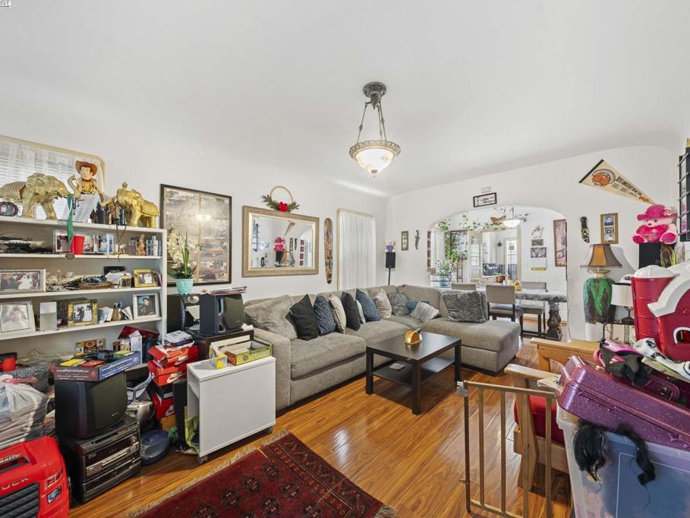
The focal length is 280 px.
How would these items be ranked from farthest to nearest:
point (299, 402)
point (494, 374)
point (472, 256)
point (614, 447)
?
point (472, 256) → point (494, 374) → point (299, 402) → point (614, 447)

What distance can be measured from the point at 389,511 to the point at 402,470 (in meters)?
0.32

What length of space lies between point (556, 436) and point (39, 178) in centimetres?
356

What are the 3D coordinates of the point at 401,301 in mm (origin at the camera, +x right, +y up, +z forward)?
(894, -662, 4375)

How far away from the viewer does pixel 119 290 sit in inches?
88.0

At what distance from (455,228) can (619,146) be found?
10.9 ft

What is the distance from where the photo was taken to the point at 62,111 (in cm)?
230

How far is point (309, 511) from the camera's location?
4.88 ft

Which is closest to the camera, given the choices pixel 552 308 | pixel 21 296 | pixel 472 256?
pixel 21 296

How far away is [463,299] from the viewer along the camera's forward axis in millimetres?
3726

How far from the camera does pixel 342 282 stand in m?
4.55

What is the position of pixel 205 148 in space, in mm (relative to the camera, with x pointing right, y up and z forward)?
(-1461, 1164, 3051)

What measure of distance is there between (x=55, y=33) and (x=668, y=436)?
2.90m

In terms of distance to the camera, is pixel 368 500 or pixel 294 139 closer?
pixel 368 500

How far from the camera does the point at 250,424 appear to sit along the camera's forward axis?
2.05 meters

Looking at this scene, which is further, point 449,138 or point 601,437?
point 449,138

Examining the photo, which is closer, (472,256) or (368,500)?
(368,500)

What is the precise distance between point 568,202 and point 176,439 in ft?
15.2

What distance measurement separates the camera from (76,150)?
7.75 feet

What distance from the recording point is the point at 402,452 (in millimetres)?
1912

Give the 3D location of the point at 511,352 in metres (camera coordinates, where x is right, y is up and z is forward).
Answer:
(2.04, -1.14, 3.39)

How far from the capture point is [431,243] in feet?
16.2

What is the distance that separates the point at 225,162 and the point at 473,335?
11.2 feet
